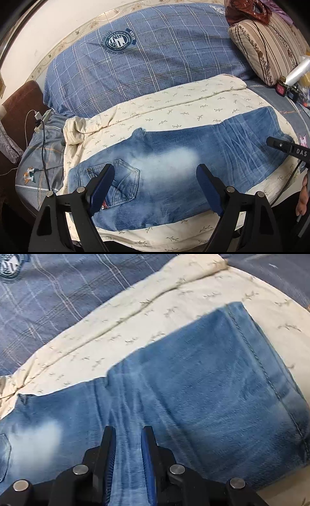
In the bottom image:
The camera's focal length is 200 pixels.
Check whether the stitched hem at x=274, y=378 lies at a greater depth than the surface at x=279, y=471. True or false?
true
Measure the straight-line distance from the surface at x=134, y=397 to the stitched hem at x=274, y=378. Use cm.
13.3
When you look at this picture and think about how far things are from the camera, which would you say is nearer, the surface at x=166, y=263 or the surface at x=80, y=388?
surface at x=80, y=388
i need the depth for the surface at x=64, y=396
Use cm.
25.9
